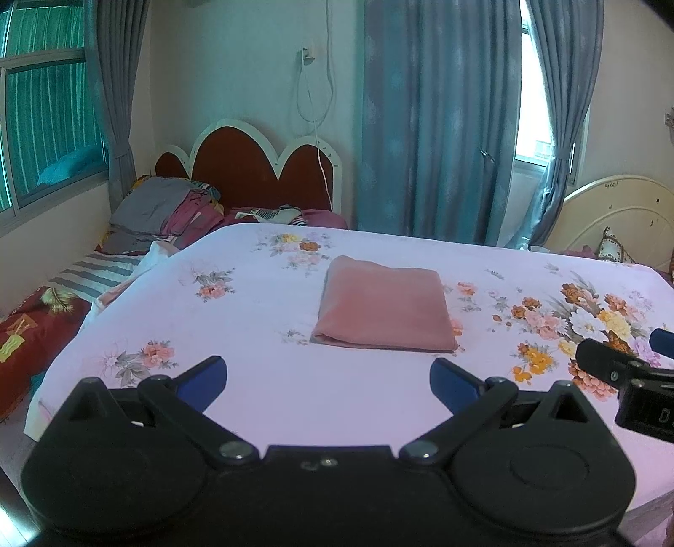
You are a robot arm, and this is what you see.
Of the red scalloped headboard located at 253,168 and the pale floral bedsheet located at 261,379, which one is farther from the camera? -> red scalloped headboard
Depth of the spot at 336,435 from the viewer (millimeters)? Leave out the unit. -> 400
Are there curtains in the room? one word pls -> Yes
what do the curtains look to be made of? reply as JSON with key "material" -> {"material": "fabric"}
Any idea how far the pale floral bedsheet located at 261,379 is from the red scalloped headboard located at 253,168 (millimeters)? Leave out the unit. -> 1676
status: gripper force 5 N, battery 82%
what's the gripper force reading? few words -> 5 N
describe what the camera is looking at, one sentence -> A bedroom with a folded pink cloth lying on a pale floral sheet, headboards and blue-grey curtains behind it, and black gripper parts in the foreground.
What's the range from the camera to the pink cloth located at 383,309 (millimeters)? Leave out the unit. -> 616
